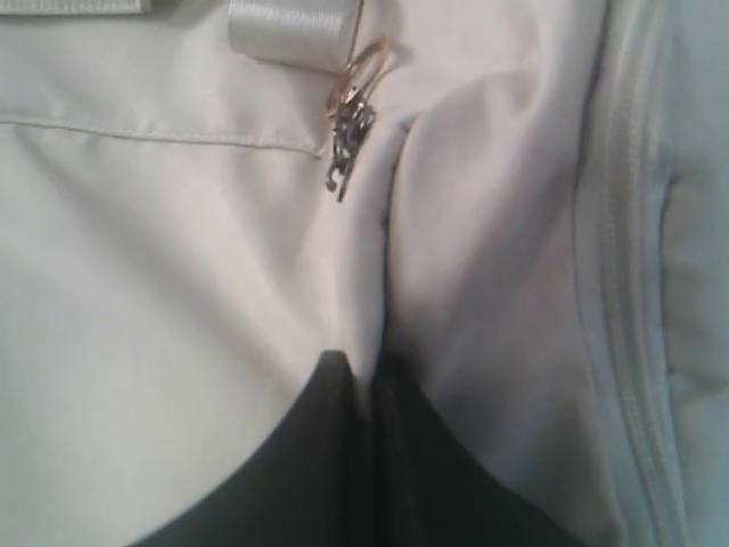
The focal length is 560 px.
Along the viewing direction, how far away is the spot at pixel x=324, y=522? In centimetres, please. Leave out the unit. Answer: 6.3
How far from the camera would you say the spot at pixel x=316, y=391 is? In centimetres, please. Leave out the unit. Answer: 9.8
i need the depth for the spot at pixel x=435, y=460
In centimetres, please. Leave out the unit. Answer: 7.8
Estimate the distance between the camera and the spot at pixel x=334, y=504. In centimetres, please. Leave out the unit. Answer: 6.7
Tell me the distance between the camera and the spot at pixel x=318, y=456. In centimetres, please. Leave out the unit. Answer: 7.8
